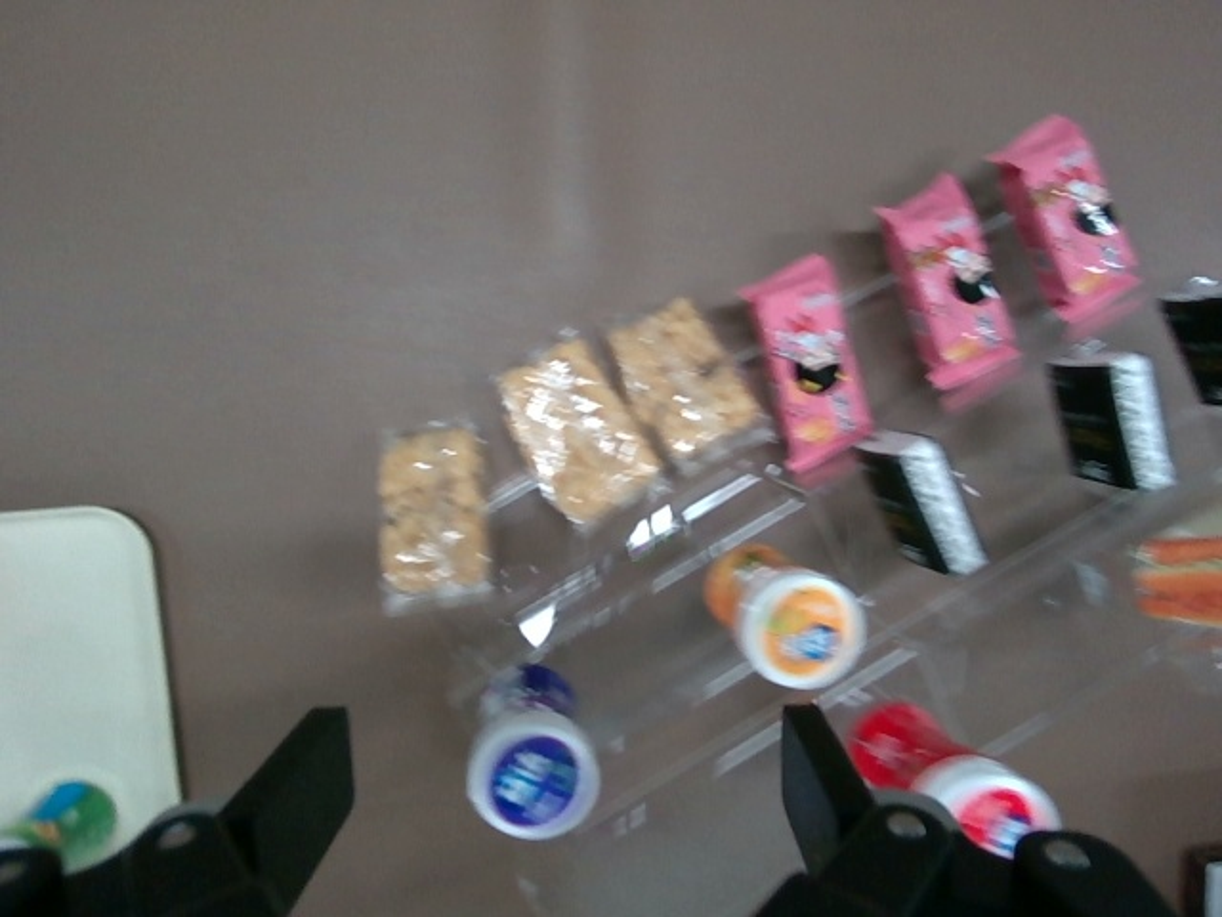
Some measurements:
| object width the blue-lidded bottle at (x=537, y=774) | 55mm |
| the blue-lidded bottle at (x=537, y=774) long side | 90mm |
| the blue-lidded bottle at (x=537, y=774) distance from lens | 333mm |
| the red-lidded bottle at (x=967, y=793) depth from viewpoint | 296mm |
